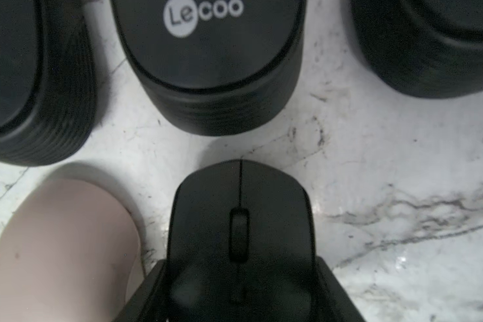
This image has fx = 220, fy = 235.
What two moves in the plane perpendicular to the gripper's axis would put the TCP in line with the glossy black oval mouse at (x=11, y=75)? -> left 6.7 cm, up 7.7 cm
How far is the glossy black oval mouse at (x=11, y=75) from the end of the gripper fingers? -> 10.3 cm
